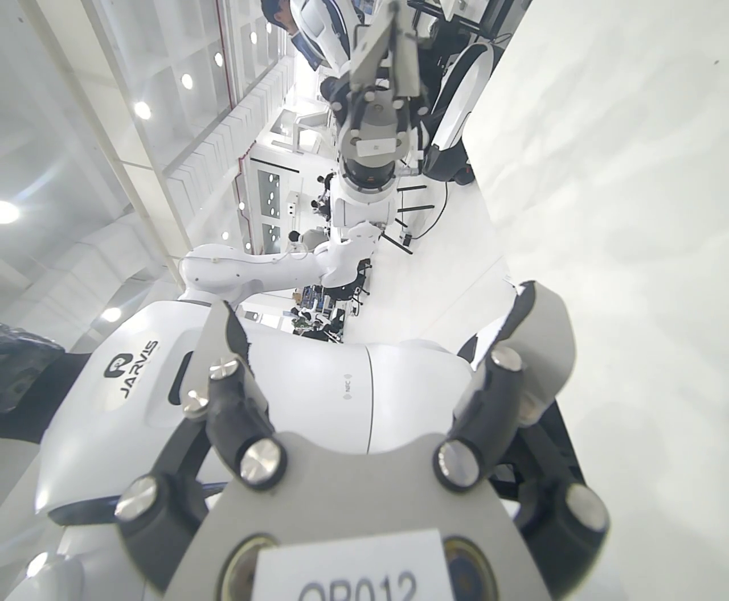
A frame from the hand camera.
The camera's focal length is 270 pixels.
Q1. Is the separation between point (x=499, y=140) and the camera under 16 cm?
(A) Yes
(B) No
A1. (B)

